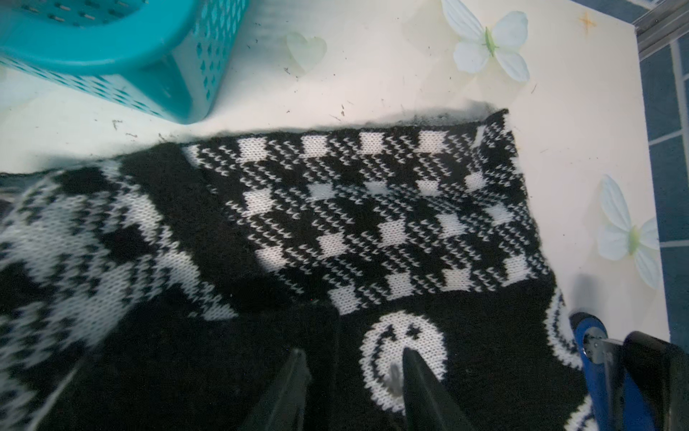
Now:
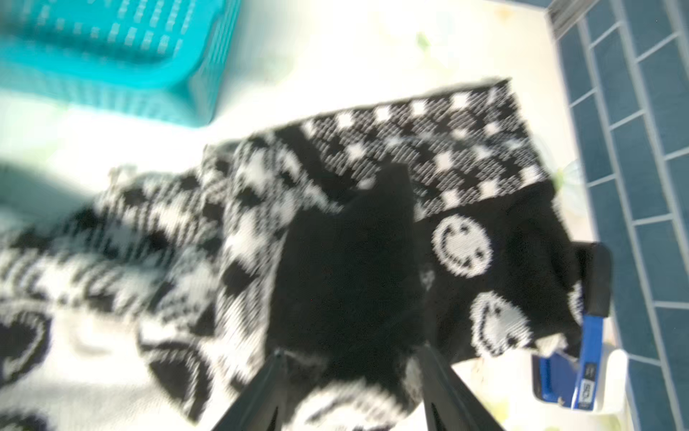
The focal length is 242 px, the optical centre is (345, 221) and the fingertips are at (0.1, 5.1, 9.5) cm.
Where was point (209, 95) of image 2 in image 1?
[206, 79]
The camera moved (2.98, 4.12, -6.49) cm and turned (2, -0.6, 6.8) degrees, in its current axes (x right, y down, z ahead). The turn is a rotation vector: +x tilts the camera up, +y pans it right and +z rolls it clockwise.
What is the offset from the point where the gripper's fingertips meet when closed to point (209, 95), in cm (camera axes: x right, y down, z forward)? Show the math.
Match in image 1: (206, 79)
Lens distortion: small, but non-square pixels can throw off triangulation
Depth ≈ 22.9 cm
Right of the camera ≈ -12.9 cm
Down from the camera ≈ -11.1 cm
Offset = (right, down, depth) - fingertips = (-12.9, -11.1, 22.9) - (0.1, 5.1, 9.5) = (-13.0, -16.2, 13.4) cm
Between the fingers? no
